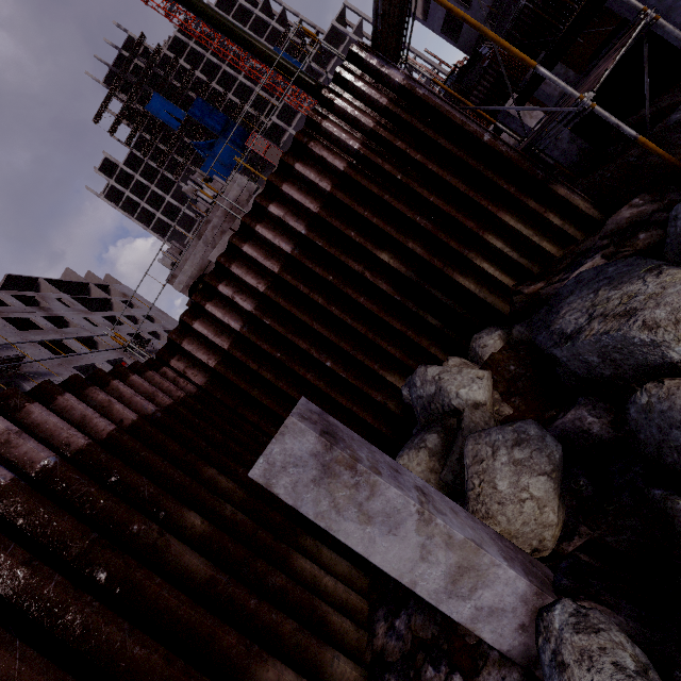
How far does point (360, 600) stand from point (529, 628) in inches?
116

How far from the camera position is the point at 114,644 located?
2.87 metres

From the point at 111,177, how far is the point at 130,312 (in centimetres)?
4598

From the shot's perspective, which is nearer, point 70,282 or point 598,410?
point 598,410

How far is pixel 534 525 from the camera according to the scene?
10.8 feet

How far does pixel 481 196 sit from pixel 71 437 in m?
7.96

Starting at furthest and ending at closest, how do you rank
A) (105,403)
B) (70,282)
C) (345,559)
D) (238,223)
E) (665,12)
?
(70,282) > (238,223) > (345,559) > (105,403) > (665,12)

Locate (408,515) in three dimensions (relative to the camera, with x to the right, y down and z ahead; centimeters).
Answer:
(53, 137, 267)

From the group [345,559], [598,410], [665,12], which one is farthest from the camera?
[345,559]

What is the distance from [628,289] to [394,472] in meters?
3.44

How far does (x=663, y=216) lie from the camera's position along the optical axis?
518cm

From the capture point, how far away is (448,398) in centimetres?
500

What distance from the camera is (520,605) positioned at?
267 centimetres

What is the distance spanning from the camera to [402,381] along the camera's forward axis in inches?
287

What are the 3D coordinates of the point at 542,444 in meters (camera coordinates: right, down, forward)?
(1.97, 1.01, 3.32)

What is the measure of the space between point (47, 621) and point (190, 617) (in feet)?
3.87

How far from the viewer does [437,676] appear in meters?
3.17

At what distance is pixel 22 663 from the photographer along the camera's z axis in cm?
243

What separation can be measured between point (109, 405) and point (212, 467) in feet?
6.17

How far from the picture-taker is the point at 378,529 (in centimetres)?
269

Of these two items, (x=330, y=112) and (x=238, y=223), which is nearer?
(x=330, y=112)

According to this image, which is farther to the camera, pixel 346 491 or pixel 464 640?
pixel 464 640

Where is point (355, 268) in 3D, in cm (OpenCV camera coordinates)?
(32, -150, 712)
